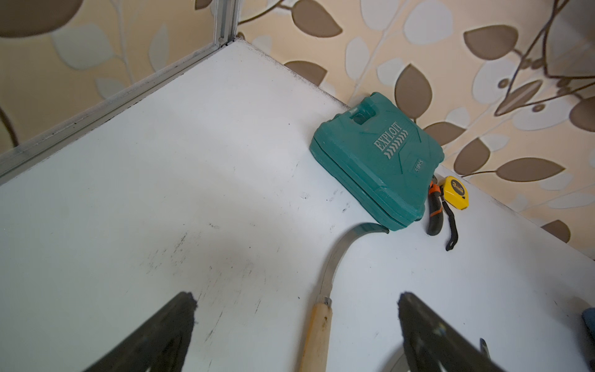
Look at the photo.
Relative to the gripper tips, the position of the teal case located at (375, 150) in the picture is higher.
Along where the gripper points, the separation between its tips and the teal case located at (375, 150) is 0.252 metres.
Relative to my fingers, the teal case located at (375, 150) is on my right.
